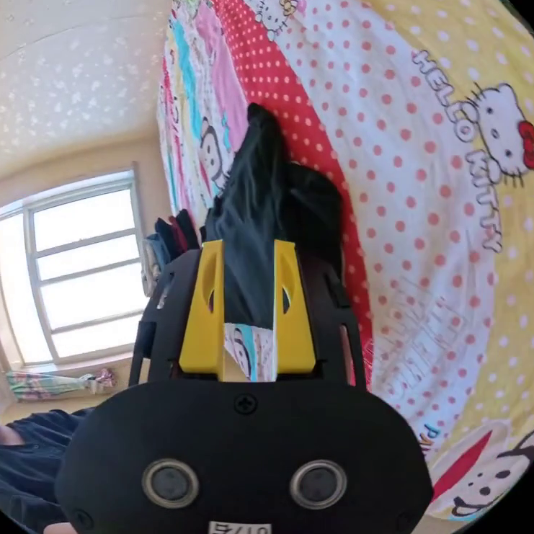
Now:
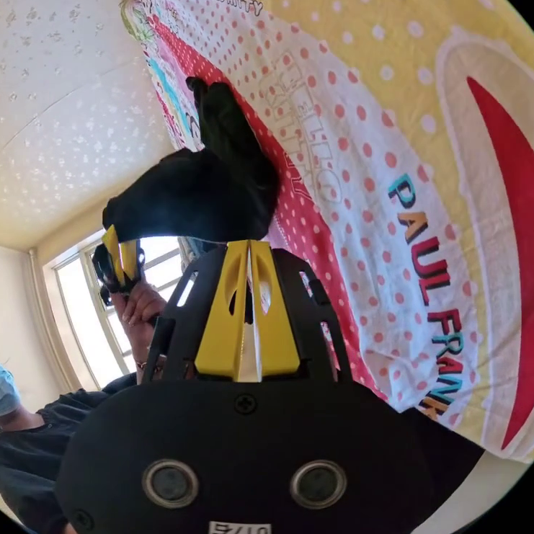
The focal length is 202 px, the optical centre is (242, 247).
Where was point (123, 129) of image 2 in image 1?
[110, 86]
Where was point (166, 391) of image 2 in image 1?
on the gripper
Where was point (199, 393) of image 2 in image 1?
on the gripper
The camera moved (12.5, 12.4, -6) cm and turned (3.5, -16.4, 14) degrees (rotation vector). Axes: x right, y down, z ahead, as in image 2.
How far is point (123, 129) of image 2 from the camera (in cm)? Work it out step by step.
In image 1: (110, 86)
Lens distortion: too large to triangulate
Depth by eye ≈ 113.2 cm
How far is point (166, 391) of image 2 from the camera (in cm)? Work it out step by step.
In image 1: it moves with the camera, so can't triangulate
Depth by eye ≈ 4.6 cm
